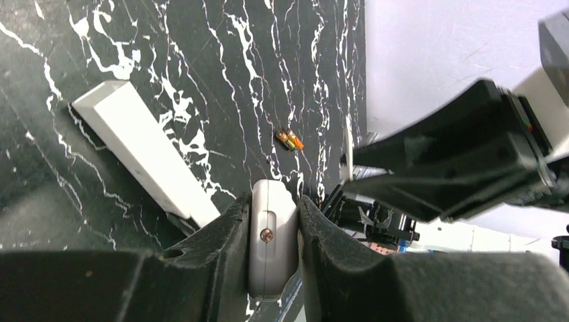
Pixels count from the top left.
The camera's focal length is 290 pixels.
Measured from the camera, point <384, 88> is seventy centimetres away.
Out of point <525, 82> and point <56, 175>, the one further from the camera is point <525, 82>.
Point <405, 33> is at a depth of sixty-one centimetres.
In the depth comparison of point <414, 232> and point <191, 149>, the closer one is point <191, 149>.
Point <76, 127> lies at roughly seventeen centimetres from the camera.
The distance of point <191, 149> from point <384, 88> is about fifty-nine centimetres.
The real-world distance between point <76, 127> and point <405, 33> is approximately sixty-five centimetres.
